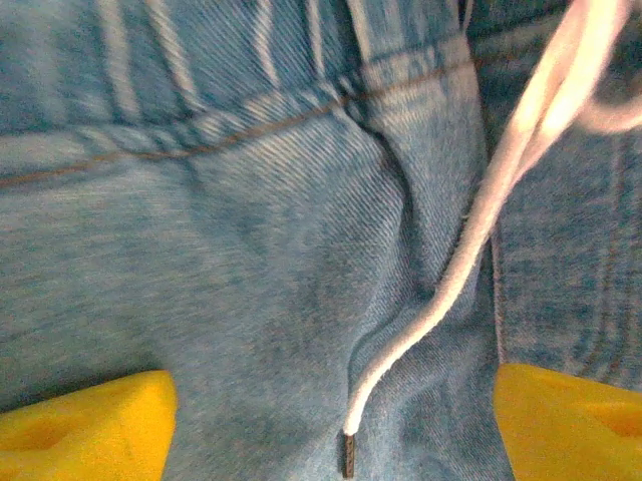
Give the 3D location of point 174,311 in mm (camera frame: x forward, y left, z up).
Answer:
(84, 33, -15)

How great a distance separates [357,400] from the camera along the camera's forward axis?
0.137 meters

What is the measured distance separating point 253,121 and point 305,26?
2.2 cm

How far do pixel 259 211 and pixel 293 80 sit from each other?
0.028m

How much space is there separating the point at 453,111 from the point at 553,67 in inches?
0.87

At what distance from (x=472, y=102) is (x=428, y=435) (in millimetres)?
126

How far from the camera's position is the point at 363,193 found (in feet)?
0.300

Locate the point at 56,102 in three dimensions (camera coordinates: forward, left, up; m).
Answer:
(0.067, 0.046, 0.024)

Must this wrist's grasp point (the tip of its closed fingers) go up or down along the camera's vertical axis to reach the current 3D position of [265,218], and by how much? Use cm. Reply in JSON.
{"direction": "up", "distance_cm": 4.0}

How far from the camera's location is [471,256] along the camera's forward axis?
0.109 metres

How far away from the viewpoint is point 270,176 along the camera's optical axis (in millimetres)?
80

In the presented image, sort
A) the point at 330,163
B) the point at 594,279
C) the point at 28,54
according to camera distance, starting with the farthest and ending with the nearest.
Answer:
the point at 594,279 > the point at 330,163 > the point at 28,54

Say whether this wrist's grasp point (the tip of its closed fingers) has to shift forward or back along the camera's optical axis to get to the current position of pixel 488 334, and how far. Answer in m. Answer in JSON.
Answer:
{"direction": "forward", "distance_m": 0.053}

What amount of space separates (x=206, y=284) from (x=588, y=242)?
117 millimetres

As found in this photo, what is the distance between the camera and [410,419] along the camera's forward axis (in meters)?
0.153

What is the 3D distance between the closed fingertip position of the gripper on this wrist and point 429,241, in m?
0.046

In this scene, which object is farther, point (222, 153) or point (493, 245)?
point (493, 245)

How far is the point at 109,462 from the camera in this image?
0.068 meters

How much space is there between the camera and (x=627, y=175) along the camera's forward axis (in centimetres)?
11.2

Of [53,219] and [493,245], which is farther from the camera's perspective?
[493,245]

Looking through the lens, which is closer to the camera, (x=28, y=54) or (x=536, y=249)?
(x=28, y=54)

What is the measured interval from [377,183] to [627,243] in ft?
0.283

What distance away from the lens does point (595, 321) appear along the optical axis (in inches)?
5.01

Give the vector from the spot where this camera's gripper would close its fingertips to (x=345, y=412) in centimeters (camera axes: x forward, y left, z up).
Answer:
(4.5, -0.6, -2.5)

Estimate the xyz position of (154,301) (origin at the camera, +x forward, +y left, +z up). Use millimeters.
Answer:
(82, 36, -13)

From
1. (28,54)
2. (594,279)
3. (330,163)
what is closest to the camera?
(28,54)

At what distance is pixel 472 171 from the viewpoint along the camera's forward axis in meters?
0.102
